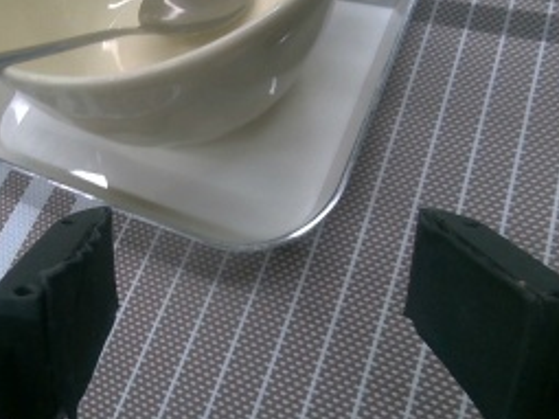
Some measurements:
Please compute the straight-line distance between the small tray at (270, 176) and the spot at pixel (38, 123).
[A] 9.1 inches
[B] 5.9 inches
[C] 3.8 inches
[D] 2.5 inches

[C] 3.8 inches

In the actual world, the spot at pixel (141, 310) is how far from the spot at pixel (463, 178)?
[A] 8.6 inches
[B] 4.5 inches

[B] 4.5 inches

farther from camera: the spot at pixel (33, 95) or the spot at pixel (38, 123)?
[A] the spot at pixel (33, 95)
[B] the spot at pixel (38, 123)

[B] the spot at pixel (38, 123)

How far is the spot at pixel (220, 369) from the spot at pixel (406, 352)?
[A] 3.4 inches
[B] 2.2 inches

[B] 2.2 inches

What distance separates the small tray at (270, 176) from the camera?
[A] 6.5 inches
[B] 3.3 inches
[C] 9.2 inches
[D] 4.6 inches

[A] 6.5 inches

